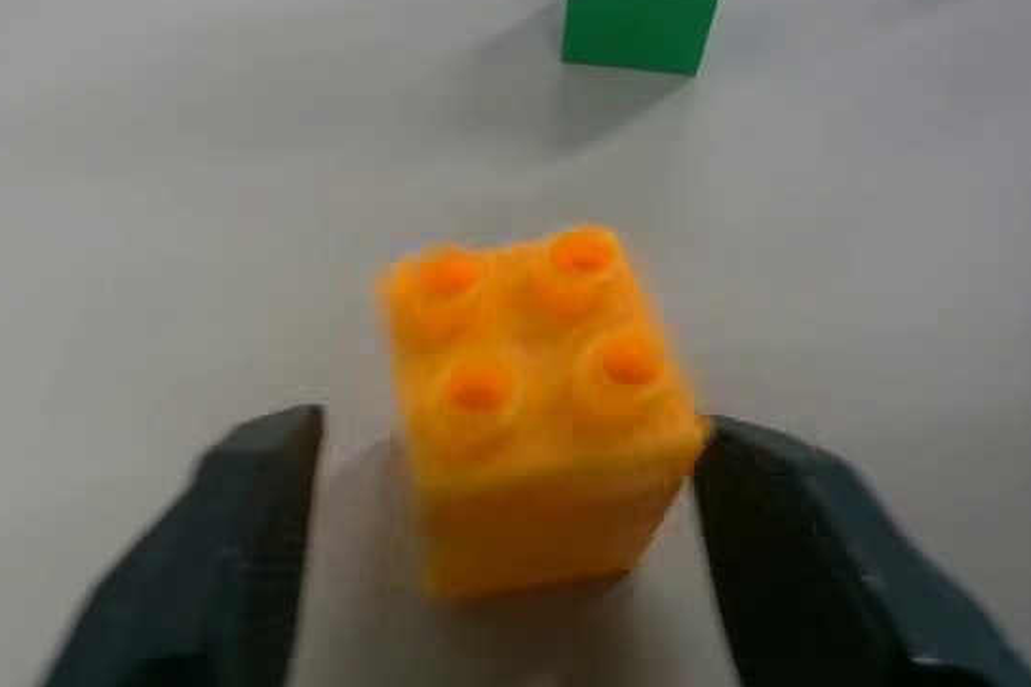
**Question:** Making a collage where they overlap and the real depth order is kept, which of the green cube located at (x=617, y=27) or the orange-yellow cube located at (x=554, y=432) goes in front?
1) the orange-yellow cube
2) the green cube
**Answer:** 1

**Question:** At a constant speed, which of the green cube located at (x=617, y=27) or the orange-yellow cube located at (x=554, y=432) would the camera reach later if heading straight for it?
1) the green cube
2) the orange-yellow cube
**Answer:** 1

